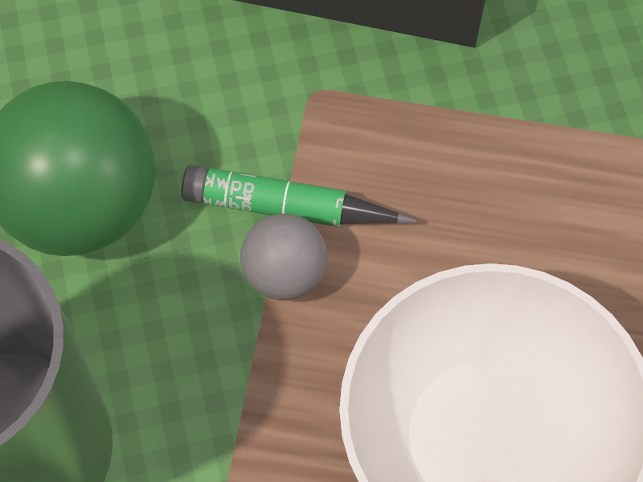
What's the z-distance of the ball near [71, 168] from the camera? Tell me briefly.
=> Roughly 52.0 cm.
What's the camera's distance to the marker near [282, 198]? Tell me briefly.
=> 56.8 cm.
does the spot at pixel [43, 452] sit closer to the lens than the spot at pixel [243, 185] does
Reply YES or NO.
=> YES.
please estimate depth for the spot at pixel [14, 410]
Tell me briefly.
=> Close to 54.4 cm.
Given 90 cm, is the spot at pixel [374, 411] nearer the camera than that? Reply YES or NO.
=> YES.
